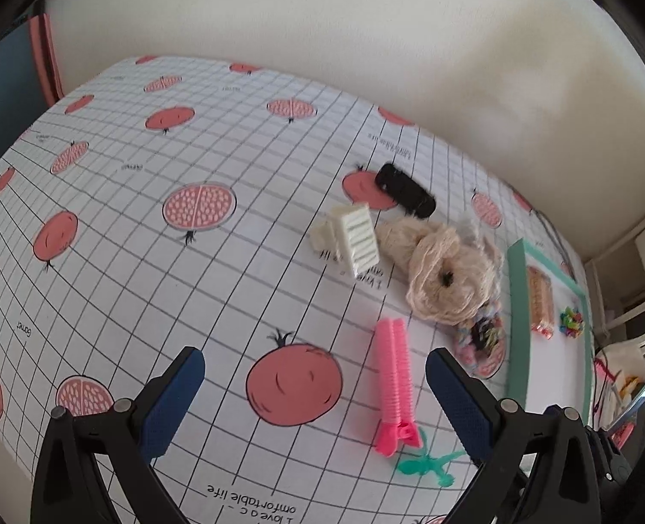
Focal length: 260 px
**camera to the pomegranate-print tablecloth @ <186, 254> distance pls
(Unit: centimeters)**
19.5

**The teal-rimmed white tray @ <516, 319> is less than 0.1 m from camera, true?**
Nope.

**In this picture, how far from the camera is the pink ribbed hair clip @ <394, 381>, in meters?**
0.166

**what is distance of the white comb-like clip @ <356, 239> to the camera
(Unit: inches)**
7.5

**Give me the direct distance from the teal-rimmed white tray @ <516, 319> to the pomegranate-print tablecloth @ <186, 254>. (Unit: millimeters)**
349

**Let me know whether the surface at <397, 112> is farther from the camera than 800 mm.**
Nope.

